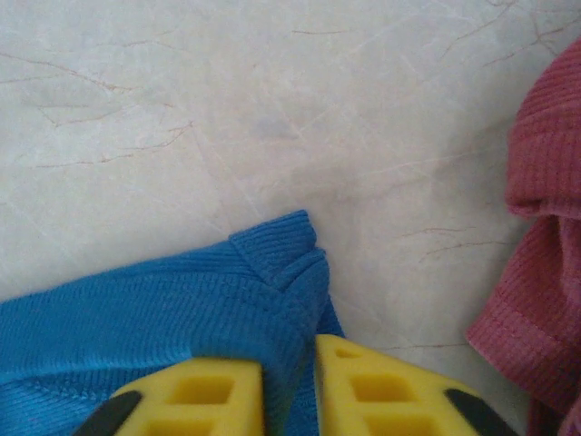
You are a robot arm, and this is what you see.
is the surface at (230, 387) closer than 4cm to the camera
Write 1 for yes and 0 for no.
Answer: 0
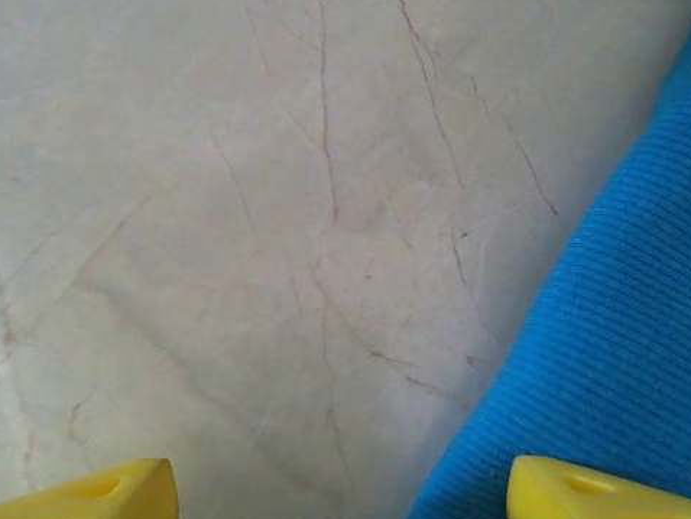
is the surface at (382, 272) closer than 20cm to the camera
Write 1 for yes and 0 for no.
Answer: 1
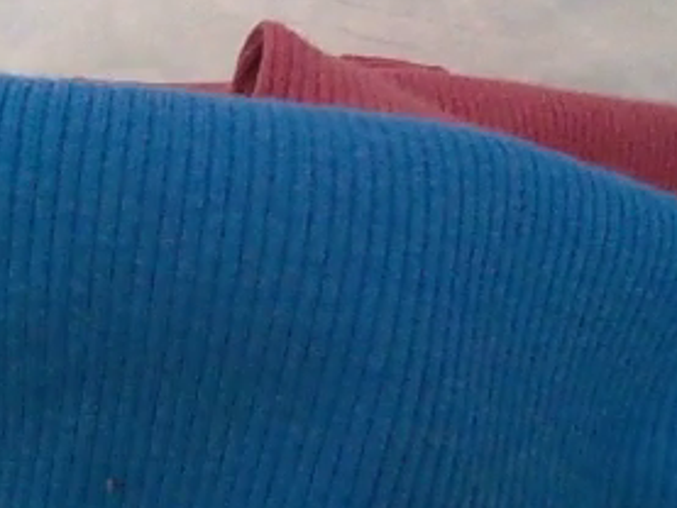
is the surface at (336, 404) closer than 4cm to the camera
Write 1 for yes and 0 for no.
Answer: 0
